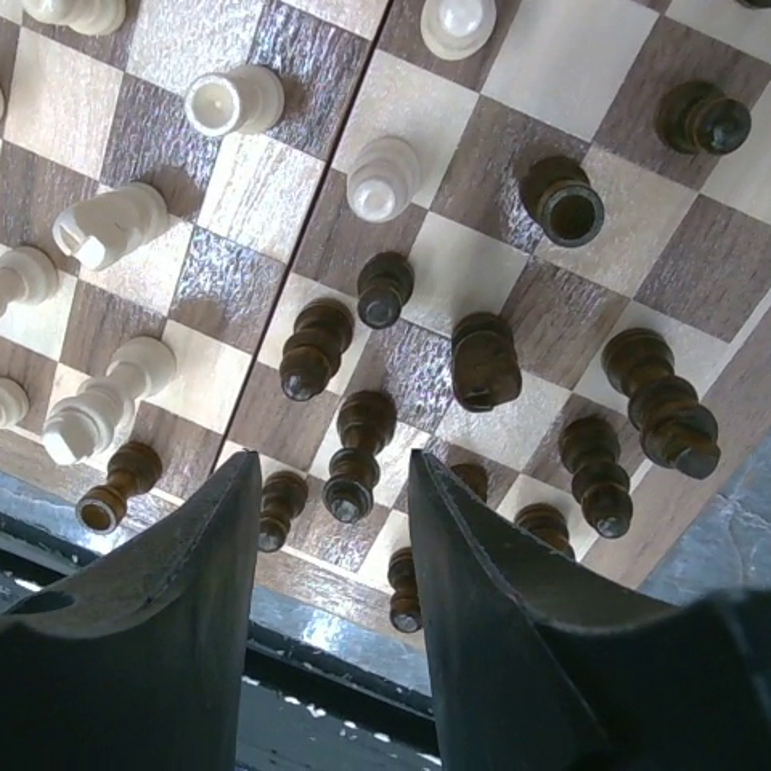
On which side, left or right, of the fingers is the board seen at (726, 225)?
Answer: From what I can see, right.
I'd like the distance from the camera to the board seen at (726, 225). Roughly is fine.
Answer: The board seen at (726, 225) sits about 17 centimetres away.
